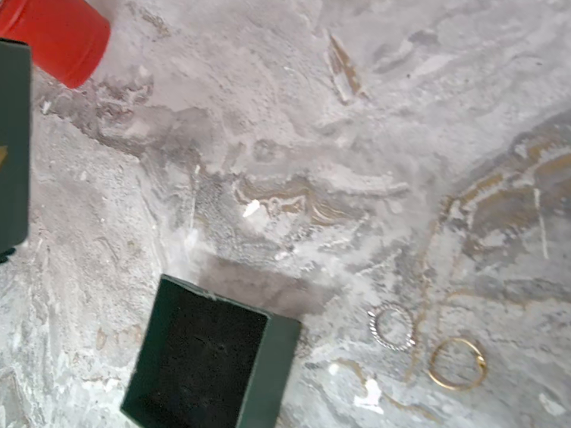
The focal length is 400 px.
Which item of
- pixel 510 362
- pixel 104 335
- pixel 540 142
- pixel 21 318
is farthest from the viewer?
pixel 21 318

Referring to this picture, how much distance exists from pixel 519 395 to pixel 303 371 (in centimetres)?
8.5

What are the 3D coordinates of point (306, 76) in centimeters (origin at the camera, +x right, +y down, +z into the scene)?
(0.9, -8.3, 27.6)

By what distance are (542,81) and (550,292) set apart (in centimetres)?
8.7

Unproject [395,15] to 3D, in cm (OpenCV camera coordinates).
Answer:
(5.8, -10.6, 26.0)

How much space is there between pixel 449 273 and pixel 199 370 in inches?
5.22

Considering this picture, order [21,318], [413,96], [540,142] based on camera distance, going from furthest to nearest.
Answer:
[21,318] → [413,96] → [540,142]

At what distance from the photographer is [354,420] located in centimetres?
19.5

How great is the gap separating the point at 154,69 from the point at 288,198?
21.3 centimetres

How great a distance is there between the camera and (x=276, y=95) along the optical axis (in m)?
0.284

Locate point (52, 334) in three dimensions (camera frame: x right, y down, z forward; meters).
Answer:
(-0.213, 0.104, 0.321)

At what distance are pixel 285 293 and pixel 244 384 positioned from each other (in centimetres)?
5.2

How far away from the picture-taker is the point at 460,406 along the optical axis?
182 millimetres

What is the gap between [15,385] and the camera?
0.323m

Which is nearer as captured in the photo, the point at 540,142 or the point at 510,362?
the point at 510,362

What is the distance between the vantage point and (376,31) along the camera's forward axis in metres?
0.262

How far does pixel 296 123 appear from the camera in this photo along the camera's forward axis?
0.268 metres

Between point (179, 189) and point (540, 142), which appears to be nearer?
point (540, 142)

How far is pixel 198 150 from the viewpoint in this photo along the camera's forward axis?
0.305 m

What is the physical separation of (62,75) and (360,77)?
35.9cm

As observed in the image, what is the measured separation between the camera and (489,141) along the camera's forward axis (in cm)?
21.3

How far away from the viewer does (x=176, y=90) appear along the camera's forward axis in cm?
34.3

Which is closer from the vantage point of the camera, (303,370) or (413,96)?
(303,370)
